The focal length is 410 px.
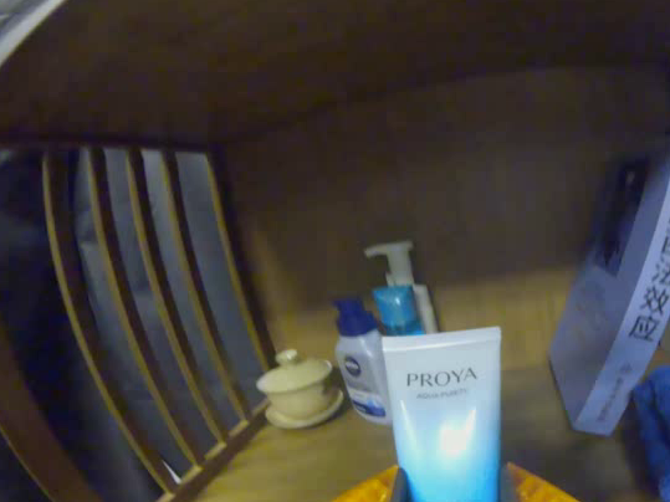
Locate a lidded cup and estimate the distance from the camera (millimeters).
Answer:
(297,387), 369 millimeters

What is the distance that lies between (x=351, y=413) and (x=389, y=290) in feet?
0.53

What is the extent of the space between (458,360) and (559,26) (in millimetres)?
321

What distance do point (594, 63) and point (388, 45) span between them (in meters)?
0.23

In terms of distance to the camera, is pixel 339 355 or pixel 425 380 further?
pixel 339 355

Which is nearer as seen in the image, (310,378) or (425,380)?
(425,380)

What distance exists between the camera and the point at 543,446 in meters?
0.24

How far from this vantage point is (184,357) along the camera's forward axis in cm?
35.6

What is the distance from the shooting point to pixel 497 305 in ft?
1.29

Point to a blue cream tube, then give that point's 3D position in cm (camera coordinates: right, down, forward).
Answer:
(448, 464), at (3.3, 7.8, 11.0)

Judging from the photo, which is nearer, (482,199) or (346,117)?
(482,199)

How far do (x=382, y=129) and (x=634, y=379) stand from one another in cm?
36.4

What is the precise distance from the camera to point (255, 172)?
48.3cm

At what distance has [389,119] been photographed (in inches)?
16.54

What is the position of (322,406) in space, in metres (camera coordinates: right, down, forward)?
(-0.019, 0.175, 0.381)

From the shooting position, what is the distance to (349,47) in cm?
29.2

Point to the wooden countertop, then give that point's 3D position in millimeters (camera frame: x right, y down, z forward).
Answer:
(271, 488), at (-68, 217, 283)

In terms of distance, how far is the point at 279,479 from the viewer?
0.971ft

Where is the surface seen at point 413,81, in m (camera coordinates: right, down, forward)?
(0.066, -0.205, 0.387)

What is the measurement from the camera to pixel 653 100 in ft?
1.02
